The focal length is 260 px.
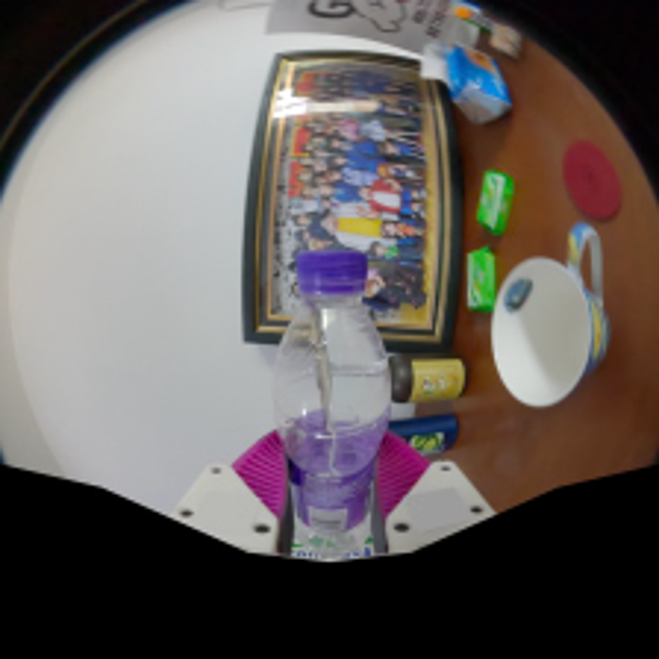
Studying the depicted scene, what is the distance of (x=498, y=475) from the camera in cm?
23.7

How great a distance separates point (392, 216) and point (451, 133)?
20.3 centimetres

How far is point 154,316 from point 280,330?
279mm

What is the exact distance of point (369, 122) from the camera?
0.32 meters

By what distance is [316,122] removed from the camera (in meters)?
0.33

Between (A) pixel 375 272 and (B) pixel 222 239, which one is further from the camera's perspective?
(B) pixel 222 239

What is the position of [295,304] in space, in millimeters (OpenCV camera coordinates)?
(-57, -38, 410)

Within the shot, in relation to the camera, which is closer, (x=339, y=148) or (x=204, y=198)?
(x=339, y=148)

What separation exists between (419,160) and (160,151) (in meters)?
0.51

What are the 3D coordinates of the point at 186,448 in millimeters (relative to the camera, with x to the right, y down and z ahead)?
(-354, 296, 505)

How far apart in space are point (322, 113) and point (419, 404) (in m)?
0.59

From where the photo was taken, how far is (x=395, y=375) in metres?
0.34

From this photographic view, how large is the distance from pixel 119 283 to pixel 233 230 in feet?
0.96

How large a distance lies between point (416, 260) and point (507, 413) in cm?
26.1

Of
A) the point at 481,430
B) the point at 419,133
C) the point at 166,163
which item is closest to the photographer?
the point at 481,430

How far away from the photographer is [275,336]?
40.1cm

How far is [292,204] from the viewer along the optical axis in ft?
1.22

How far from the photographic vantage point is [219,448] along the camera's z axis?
20.20 inches

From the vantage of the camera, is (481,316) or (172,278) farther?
(172,278)

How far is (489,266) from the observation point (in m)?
0.29

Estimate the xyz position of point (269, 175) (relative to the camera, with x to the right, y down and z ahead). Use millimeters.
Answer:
(-99, -244, 349)

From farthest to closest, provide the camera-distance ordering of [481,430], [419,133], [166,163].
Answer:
[166,163] → [419,133] → [481,430]

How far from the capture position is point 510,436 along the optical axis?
0.773 ft
